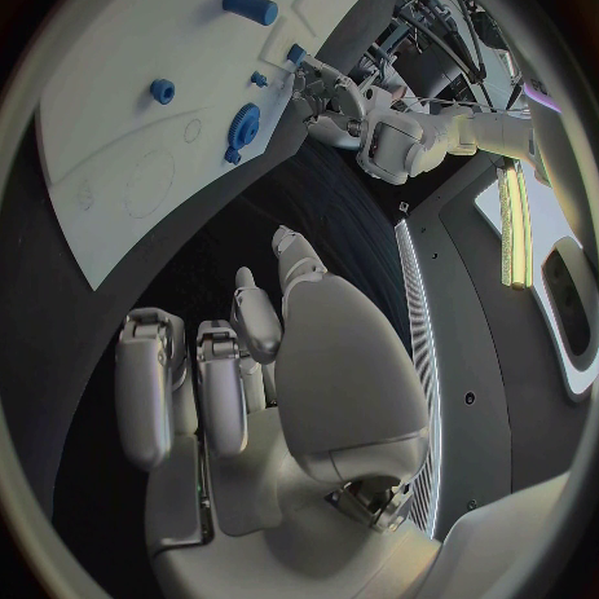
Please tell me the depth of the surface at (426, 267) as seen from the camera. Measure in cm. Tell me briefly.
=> The range from the camera to the surface at (426, 267) is 176.4 centimetres.
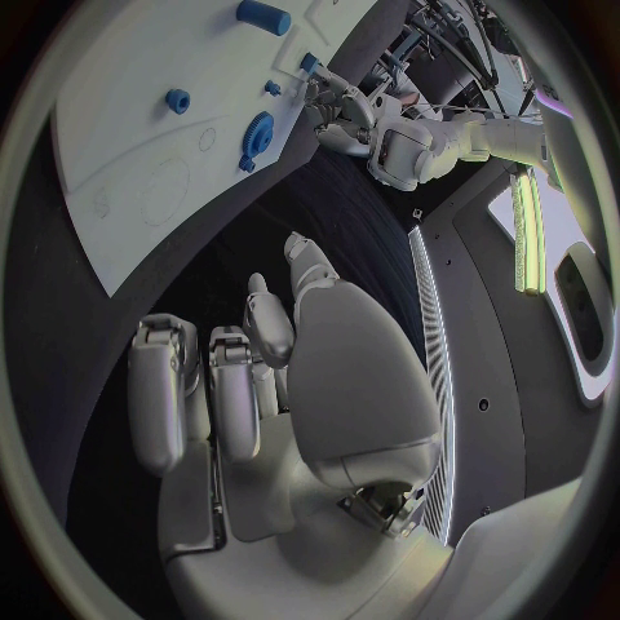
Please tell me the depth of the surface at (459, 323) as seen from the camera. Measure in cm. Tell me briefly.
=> The range from the camera to the surface at (459, 323) is 126.4 centimetres.
